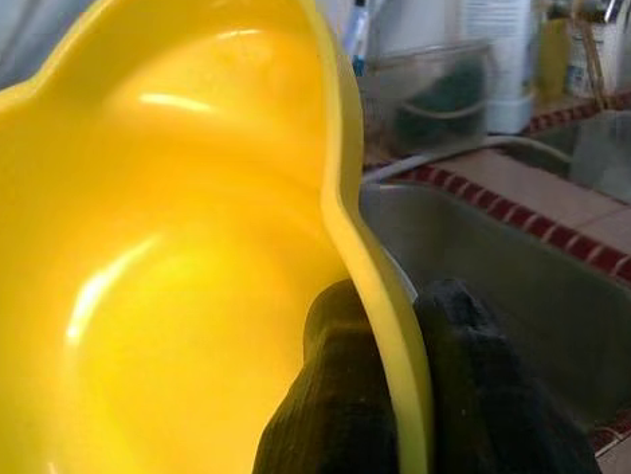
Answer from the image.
How far does the point at 573,223 lie from the point of view of this shot?
38.8 cm
I need to know which is nearer the camera, the point at 586,447 or the point at 187,302.
The point at 586,447
Looking at this photo, what's the depth of the point at 122,204?
14.0 cm
What depth does the camera see the yellow bowl at pixel 130,297 at?
14.4 cm
